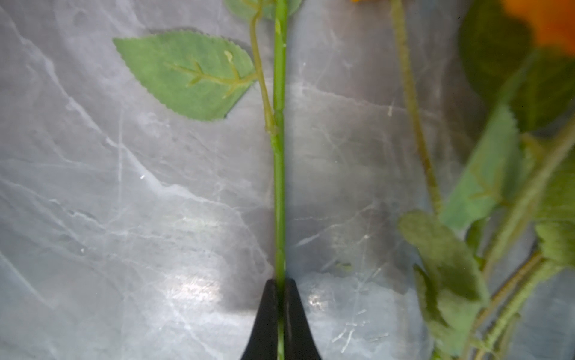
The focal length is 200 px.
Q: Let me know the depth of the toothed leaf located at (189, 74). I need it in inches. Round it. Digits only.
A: 3
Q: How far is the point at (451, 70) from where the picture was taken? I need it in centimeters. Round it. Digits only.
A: 9
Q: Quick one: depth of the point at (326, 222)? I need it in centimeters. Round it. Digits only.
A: 10
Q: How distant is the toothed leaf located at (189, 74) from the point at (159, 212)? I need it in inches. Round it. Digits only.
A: 2
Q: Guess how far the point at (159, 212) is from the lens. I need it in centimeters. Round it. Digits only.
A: 9
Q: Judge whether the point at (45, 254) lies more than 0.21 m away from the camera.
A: No
